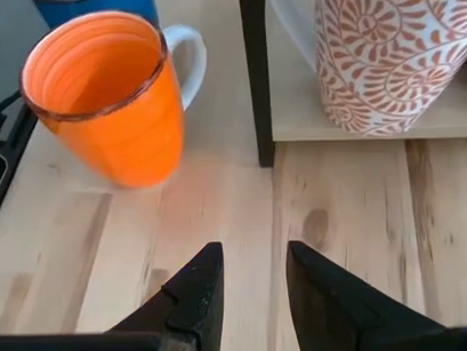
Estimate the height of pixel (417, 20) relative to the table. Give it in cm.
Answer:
Approx. 13.8cm.
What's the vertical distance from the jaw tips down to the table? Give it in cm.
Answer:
Approx. 14.3cm.
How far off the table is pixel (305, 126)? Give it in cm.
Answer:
Approx. 4.6cm.
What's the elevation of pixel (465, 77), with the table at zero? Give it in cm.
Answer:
Approx. 4.7cm.
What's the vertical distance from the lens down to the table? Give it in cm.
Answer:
Approx. 24.8cm.
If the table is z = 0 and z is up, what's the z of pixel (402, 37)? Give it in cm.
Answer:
Approx. 12.9cm.
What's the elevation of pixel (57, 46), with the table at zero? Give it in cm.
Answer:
Approx. 9.9cm.
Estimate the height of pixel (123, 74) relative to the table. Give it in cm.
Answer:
Approx. 6.8cm.
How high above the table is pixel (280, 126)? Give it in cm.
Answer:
Approx. 4.6cm.
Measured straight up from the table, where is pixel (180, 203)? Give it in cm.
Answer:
Approx. 0.0cm.
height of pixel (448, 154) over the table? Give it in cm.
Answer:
Approx. 0.0cm.
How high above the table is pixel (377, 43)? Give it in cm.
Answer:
Approx. 12.4cm.
